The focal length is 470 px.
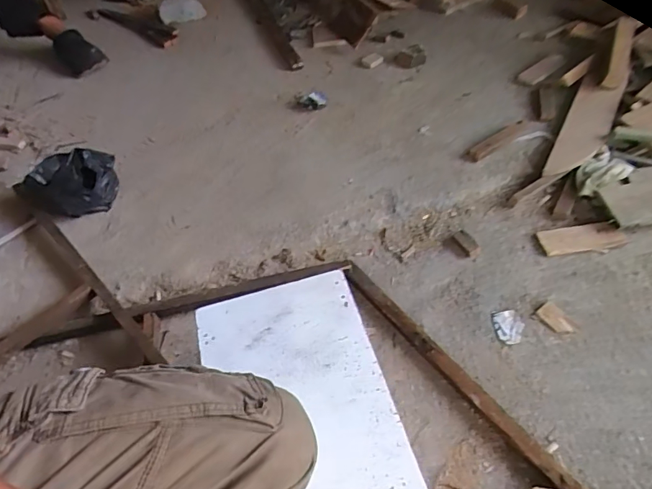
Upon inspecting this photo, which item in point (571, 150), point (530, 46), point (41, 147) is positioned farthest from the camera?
point (530, 46)

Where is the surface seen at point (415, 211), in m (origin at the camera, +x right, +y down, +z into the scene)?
(0.205, -0.076, 1.078)

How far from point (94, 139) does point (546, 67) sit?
1283 millimetres

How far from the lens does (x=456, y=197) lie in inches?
42.94

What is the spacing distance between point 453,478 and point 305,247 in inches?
20.79

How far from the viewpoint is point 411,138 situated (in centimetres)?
122.1

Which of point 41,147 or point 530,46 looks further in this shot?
point 530,46

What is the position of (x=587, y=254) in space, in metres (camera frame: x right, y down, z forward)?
(0.543, 0.020, 0.979)

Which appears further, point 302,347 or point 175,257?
point 175,257

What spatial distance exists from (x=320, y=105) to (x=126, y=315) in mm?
763

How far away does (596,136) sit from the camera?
1.115 meters

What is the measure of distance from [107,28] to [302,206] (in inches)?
53.26

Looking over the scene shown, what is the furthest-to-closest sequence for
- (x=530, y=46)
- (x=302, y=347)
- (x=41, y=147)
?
(x=530, y=46)
(x=41, y=147)
(x=302, y=347)

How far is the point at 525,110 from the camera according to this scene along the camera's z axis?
4.068 ft

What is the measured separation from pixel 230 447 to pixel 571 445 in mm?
629

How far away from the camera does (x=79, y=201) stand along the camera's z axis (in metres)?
1.086

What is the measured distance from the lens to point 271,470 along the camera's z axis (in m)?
0.409

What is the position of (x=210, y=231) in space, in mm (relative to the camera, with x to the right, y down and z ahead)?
(-266, -31, 1083)

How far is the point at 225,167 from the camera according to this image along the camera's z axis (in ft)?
4.061

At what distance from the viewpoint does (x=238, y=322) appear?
2.151ft

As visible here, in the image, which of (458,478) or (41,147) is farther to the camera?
(41,147)

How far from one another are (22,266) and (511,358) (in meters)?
1.047

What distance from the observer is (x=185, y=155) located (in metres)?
1.259
